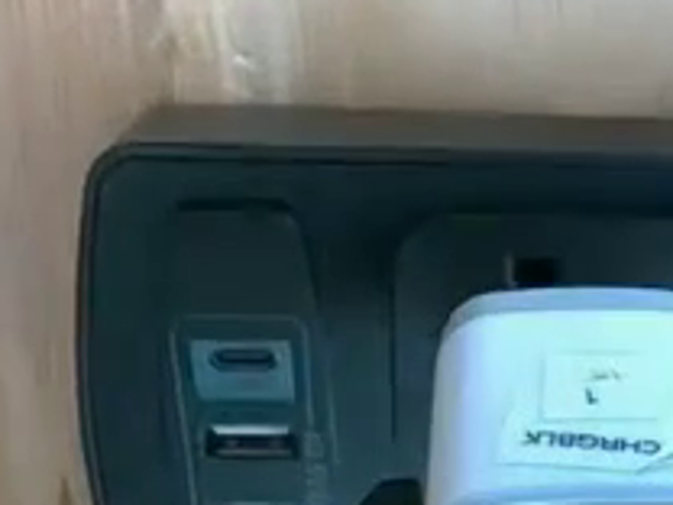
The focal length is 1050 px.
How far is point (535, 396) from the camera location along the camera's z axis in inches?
3.62

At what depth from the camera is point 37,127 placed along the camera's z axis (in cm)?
16.7

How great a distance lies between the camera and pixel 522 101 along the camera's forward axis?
0.163 m

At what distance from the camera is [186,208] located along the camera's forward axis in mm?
141

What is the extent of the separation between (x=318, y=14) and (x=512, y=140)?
0.116ft

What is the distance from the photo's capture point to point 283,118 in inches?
6.11

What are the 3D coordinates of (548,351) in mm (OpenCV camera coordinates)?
(20, 9, 98)

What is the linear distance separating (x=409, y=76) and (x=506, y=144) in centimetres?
2.5

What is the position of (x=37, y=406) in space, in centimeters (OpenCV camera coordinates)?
(-4.9, 2.6, 18.5)

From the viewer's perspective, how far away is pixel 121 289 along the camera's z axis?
0.145m

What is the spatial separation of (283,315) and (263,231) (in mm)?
12

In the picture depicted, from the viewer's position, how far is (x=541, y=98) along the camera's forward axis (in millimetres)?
163

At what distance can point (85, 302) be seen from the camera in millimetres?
147

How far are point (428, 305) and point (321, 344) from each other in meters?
0.016

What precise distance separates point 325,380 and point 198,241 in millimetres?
25

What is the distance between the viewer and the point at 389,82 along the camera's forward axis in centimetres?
16.3

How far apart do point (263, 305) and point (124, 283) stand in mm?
18

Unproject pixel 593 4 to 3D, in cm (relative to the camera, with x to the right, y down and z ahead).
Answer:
(3.9, -3.7, 15.8)
